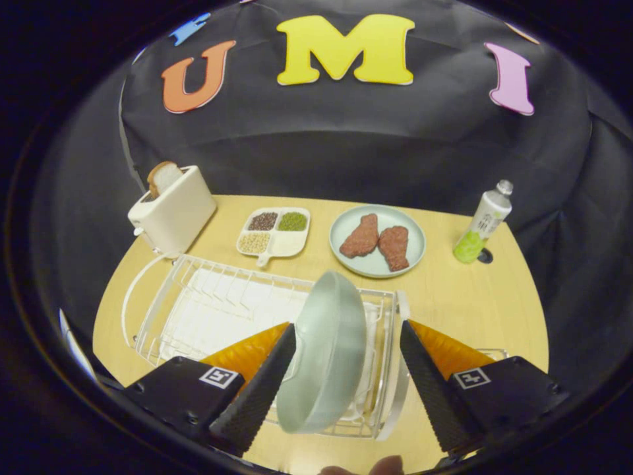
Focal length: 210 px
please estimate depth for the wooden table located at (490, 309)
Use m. 0.287 meters.
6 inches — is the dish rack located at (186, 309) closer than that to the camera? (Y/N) N.
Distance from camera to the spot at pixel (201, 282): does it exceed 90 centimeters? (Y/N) N.
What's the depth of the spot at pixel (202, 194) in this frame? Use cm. 50.1 centimeters.
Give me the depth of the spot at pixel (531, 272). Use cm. 54.6 centimeters.
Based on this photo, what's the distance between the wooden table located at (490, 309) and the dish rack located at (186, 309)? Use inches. 24.2 inches.
